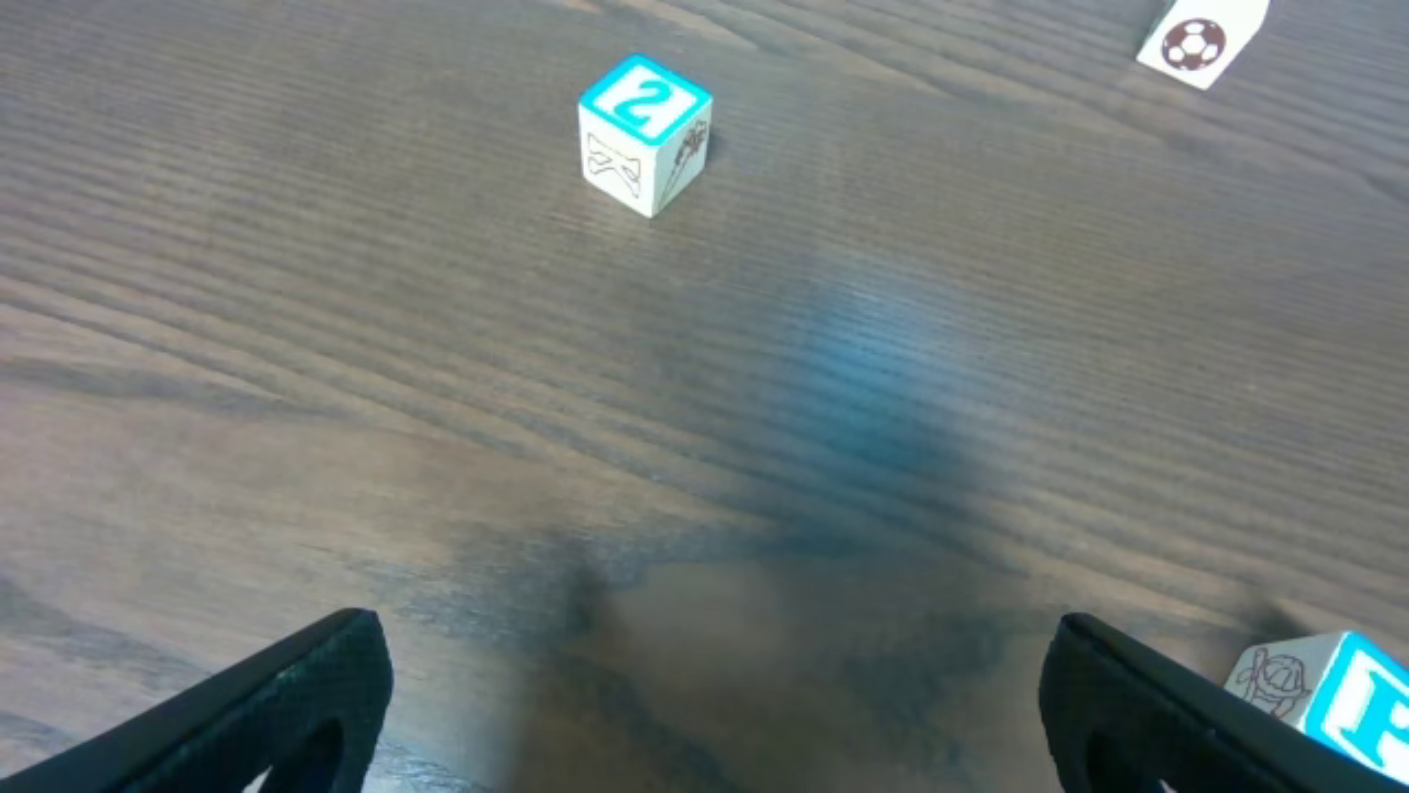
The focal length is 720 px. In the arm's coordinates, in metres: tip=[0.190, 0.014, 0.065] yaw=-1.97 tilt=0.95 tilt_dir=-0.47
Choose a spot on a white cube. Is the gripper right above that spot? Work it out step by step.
White cube: pixel (643, 111)
Spot straight below the gripper: (668, 704)
Offset right in the image ≈ -0.015 m
Offset up in the image ≈ 0.154 m
Image right, in the arm's axes = (cos(yaw), sin(yaw)) = (cos(-1.97), sin(-1.97)) = (-0.389, -0.921)
Image up, in the arm's axes = (-sin(yaw), cos(yaw)) = (0.921, -0.389)
Move = offset right × image right + offset up × image up = -0.015 × (-0.389, -0.921) + 0.154 × (0.921, -0.389) = (0.148, -0.046) m
Goal = tip + move = (0.190, 0.014) + (0.148, -0.046) = (0.338, -0.032) m
Distance to move = √(0.148² + (-0.046)²) = 0.155 m
Lined up (within 0.02 m)? 0.155 ≥ 0.02, so no
